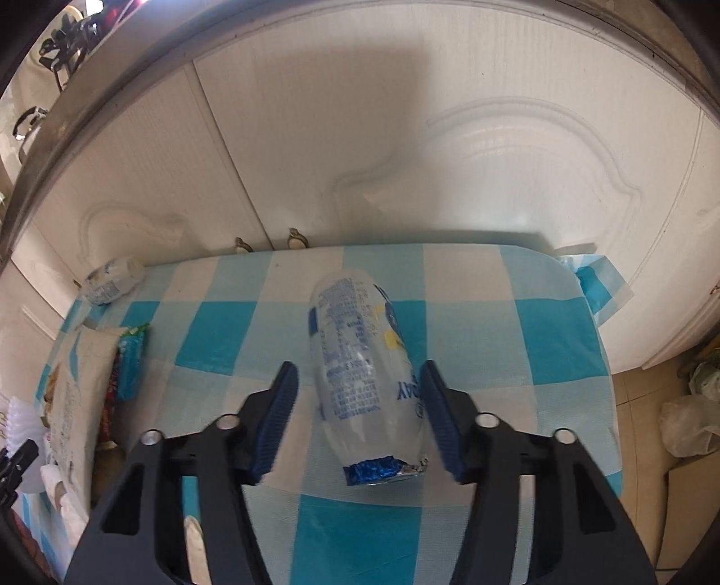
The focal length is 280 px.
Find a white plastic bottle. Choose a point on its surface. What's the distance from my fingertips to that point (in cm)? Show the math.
Where the fingertips would meet: at (364, 374), depth ≈ 12.9 cm
White plastic bottle: at (371, 409), depth ≈ 9.3 cm
Ahead = object depth − fingertip depth = 9.3 − 12.9 = -3.6 cm
Right of the fingertips ≈ 0.2 cm
Down from the fingertips ≈ 0.3 cm
Straight-line distance = √(ahead² + right² + down²) = √((-3.6)² + 0.2² + 0.3²) = 3.6 cm
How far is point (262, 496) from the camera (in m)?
0.099
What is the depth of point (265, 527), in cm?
8.8
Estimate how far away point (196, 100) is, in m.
0.119
